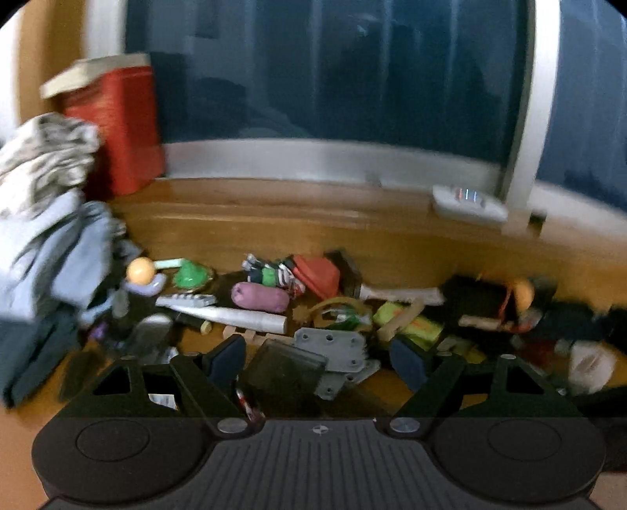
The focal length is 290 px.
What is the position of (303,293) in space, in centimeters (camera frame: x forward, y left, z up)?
(32.2, 1.9, -2.8)

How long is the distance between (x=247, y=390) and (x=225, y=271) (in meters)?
0.175

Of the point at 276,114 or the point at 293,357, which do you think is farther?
the point at 276,114

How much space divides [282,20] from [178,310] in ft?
1.296

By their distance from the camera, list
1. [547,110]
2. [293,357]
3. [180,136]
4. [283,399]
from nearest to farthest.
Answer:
[283,399]
[293,357]
[547,110]
[180,136]

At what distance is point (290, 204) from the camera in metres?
0.332

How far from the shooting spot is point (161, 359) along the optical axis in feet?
0.786

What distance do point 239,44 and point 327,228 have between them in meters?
0.303

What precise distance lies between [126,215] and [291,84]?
0.288m

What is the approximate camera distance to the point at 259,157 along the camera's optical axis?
1.354ft

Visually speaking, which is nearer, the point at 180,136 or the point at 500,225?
the point at 500,225

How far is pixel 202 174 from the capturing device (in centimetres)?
43.2

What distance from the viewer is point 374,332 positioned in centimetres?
28.1

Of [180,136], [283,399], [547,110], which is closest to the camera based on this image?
[283,399]

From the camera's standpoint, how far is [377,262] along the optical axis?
0.328 metres

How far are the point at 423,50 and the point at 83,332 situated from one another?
1.805 feet

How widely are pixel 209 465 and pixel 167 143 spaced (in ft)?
1.631

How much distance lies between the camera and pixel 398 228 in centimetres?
30.6

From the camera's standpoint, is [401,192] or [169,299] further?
[401,192]

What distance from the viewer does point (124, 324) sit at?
0.883 feet

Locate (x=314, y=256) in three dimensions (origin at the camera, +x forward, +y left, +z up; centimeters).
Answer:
(30.3, 0.6, 1.1)

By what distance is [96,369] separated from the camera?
226 millimetres

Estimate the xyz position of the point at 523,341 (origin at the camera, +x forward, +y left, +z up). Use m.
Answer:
(0.273, -0.235, -0.085)
